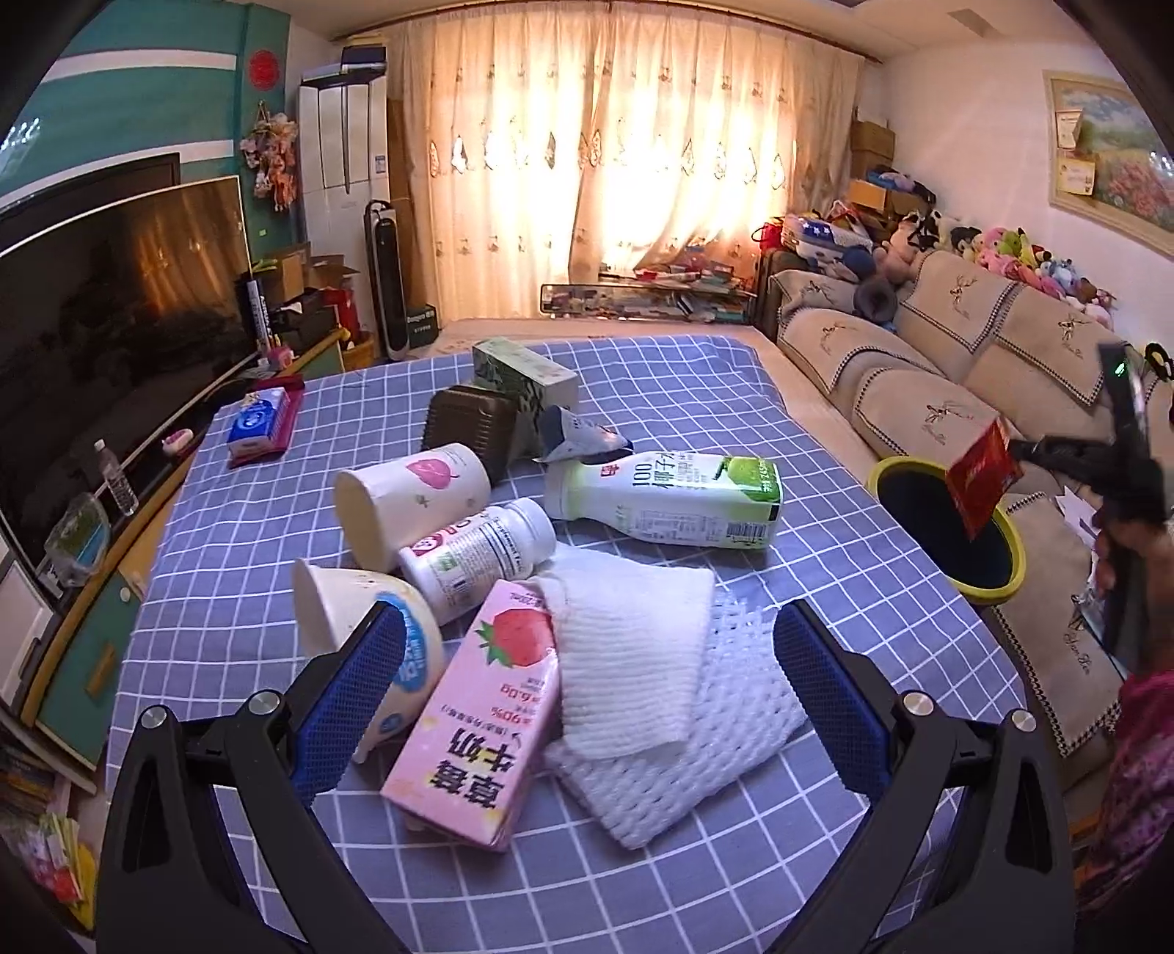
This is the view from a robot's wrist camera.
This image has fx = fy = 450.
If the robot pushed the green-and-white drink bottle at pixel [668, 500] sideways toward the paper cup, would it push to the left or right, as seen by the camera?
a: left
b: right

a: left

Would the claim 'the white foam netting sits to the left of the pill bottle at pixel [478, 551] from the camera's view' be accurate?
a: no
b: yes

a: no

